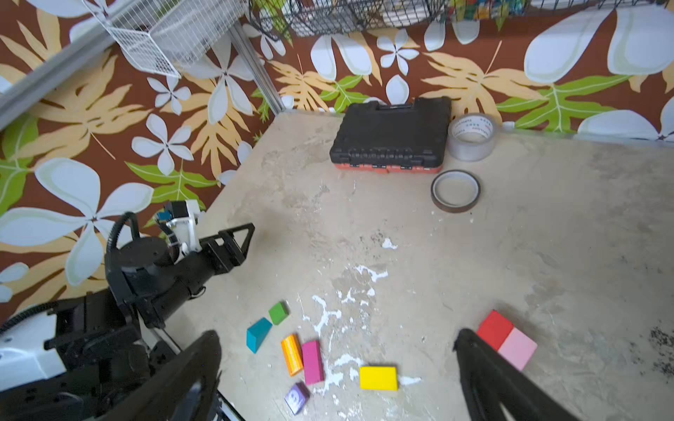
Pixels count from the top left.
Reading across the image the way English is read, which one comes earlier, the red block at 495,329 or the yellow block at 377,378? the yellow block
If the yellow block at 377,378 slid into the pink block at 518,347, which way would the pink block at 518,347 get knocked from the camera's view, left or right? right
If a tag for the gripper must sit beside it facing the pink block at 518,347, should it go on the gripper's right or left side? right
